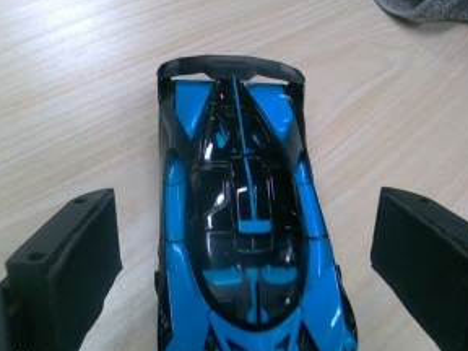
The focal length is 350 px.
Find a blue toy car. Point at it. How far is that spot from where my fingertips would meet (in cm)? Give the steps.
Where the fingertips would meet: pixel (241, 210), depth ≈ 11.4 cm
Blue toy car: pixel (257, 320), depth ≈ 11.5 cm
Ahead = object depth - fingertip depth = 11.5 - 11.4 = 0.1 cm
Right of the fingertips ≈ 0.5 cm
Down from the fingertips ≈ 3.6 cm
Straight-line distance = √(ahead² + right² + down²) = √(0.1² + 0.5² + 3.6²) = 3.6 cm
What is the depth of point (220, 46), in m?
0.221
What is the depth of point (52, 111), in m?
0.179
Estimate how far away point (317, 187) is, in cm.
17.6
